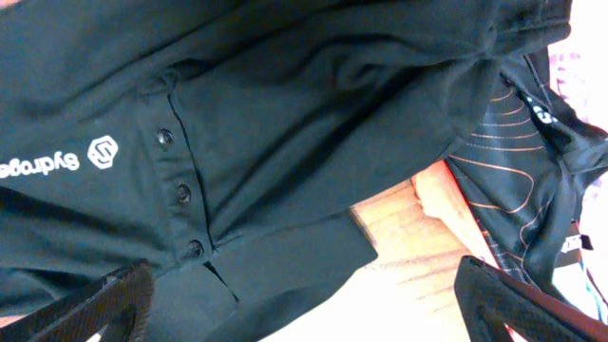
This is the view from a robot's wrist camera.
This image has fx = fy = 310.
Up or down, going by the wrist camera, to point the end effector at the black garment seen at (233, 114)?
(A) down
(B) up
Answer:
(B)
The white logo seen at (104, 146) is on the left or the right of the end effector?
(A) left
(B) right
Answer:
(A)
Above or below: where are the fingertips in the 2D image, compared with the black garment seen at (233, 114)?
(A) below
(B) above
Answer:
(A)
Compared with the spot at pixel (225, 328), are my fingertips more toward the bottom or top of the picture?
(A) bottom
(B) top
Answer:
(B)
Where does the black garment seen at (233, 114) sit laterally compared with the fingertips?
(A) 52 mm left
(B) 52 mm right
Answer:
(A)
